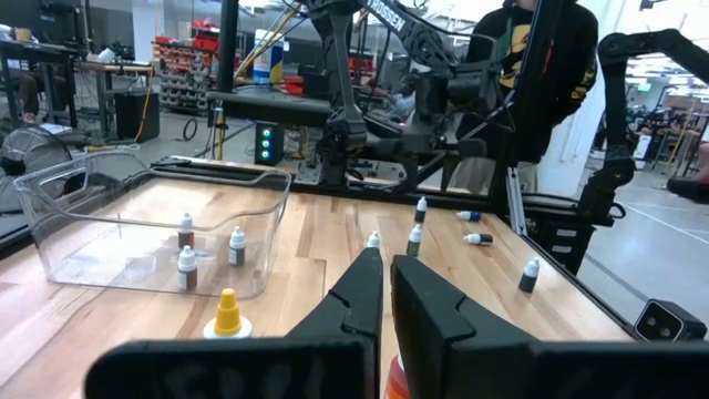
Depth of the surface at column 335, row 51 from the viewer? [cm] A rough figure will do. Just the number.

63

How far off is the surface at column 490, row 345 from whoever took this picture? [cm] A rough figure will do. Just the number.

5

How far away does the surface at column 417, row 372 sit from the point where this was shot? [cm] A rough figure will do. Just the number.

7

